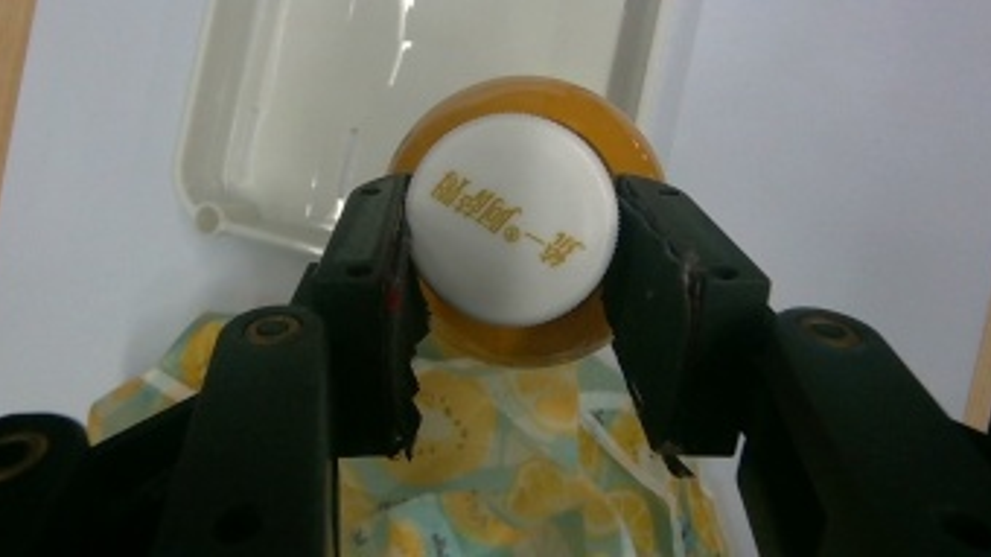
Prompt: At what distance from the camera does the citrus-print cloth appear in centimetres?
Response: 24.0

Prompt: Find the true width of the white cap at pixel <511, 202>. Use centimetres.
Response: 3.1

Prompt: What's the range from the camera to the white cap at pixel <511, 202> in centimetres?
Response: 9.4

